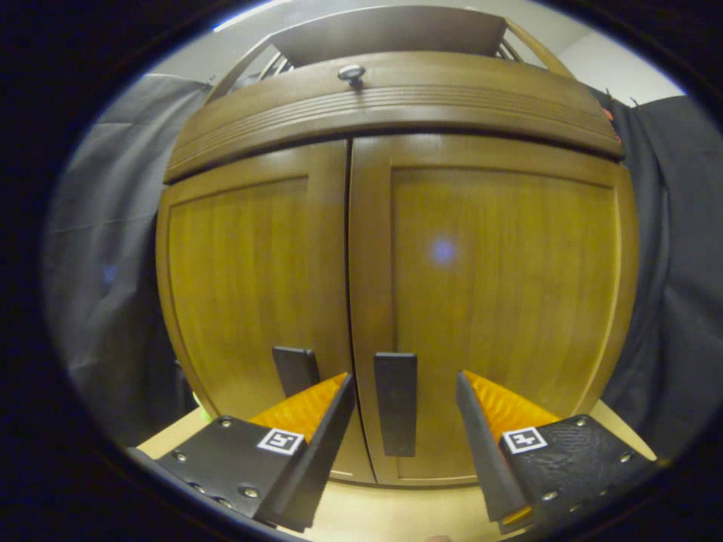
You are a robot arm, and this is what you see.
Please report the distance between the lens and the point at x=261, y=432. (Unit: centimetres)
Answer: 6.7 centimetres
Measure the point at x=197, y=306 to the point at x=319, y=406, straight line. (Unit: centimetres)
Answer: 20.6 centimetres
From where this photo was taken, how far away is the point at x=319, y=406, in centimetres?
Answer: 10.0 centimetres
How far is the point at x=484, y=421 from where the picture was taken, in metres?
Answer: 0.071 metres
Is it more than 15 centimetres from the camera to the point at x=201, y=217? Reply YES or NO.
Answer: YES
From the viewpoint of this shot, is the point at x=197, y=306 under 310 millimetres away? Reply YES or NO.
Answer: YES
